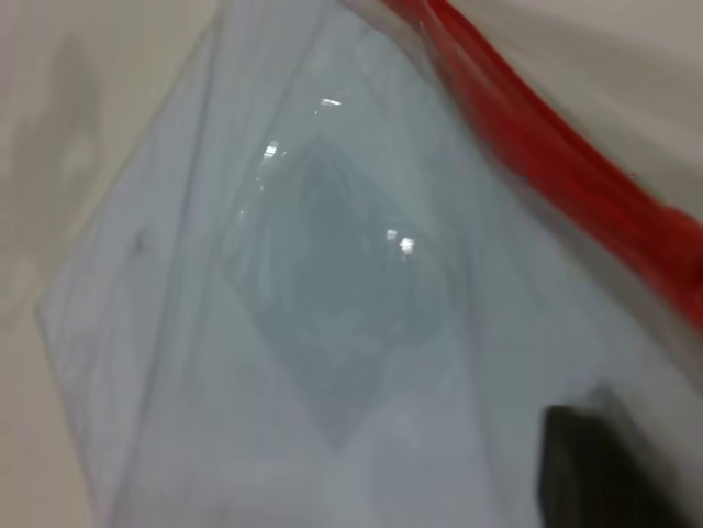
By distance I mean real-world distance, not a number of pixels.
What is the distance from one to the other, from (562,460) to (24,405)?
0.976 feet

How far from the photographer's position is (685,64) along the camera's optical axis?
15.0 cm

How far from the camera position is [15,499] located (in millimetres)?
320

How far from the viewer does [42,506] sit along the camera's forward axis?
0.303m

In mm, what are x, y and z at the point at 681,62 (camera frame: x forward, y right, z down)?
(151, 75, -47)

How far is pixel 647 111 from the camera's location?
0.154 m

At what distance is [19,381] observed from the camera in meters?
0.341

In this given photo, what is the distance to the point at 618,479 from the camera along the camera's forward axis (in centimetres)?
9.6

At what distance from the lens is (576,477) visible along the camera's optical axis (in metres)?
0.098

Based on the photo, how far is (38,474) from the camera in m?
0.310

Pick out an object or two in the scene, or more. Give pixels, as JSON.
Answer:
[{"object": "red zipper", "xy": [549, 165]}]

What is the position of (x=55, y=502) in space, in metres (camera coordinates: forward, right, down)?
(0.295, -0.127, 0.102)
